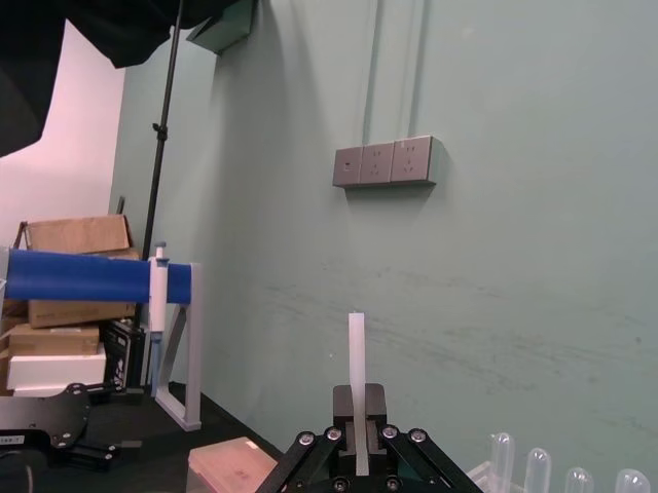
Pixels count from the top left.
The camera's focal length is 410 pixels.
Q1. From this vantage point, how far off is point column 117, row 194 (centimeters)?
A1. 234.7

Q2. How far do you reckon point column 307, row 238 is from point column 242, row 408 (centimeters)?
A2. 57.2

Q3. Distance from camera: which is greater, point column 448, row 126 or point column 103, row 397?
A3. point column 448, row 126

